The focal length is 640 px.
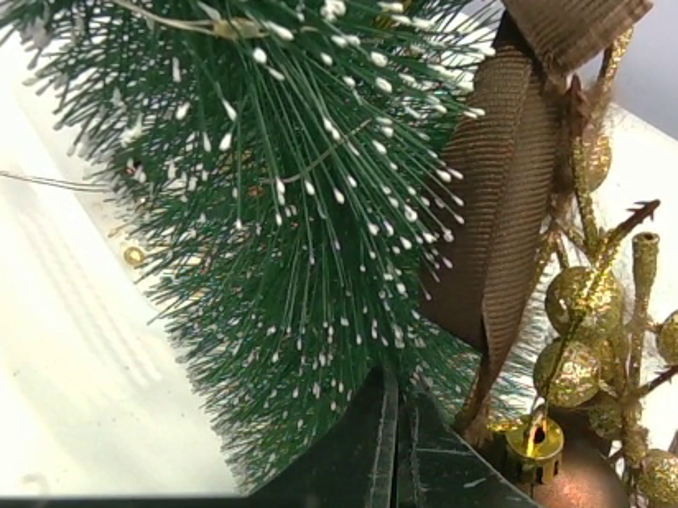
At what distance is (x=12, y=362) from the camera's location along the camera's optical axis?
409 millimetres

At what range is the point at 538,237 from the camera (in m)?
0.11

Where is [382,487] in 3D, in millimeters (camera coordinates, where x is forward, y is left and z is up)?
(81, -6, -30)

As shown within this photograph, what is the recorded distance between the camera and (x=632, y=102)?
0.82 m

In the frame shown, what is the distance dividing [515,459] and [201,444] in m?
0.30

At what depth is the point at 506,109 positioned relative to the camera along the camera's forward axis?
96 millimetres

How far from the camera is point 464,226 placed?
0.10m

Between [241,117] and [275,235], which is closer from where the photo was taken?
[241,117]

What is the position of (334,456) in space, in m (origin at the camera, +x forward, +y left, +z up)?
(0.092, 0.001, -0.030)

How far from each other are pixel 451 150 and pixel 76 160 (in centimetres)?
50.3

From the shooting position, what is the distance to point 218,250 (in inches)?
5.58

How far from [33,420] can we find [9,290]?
4.10 inches

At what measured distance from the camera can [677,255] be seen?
59.6 cm

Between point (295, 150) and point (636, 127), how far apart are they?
745 mm

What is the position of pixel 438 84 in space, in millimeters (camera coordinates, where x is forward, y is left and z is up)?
(103, -16, 27)

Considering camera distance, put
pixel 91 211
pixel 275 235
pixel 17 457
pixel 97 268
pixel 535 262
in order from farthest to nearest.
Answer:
pixel 91 211 > pixel 97 268 > pixel 17 457 > pixel 275 235 > pixel 535 262

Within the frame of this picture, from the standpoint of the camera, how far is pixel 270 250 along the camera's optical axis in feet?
0.44

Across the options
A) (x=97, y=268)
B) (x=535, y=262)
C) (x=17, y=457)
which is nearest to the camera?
(x=535, y=262)

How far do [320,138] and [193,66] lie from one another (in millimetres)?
24

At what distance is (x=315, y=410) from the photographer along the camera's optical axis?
15.2 centimetres

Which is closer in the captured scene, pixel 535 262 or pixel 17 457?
pixel 535 262

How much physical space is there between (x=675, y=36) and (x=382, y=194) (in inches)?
31.29
